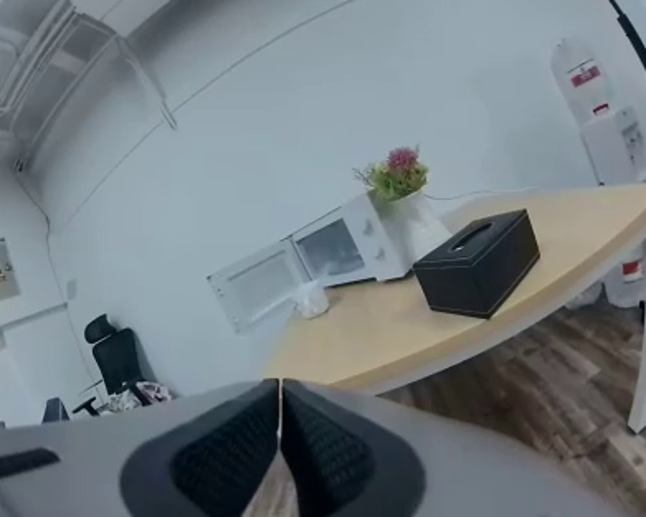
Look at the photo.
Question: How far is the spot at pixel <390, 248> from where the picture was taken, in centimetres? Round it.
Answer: About 65 centimeters.

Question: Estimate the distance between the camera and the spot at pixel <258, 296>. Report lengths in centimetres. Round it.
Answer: About 86 centimeters.

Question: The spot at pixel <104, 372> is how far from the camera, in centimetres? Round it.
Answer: About 154 centimeters.

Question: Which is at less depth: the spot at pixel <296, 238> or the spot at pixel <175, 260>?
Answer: The spot at pixel <296, 238>.

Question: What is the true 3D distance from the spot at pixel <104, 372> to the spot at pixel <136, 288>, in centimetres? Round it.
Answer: About 87 centimeters.

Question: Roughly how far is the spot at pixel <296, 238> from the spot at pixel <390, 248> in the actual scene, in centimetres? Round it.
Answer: About 42 centimeters.

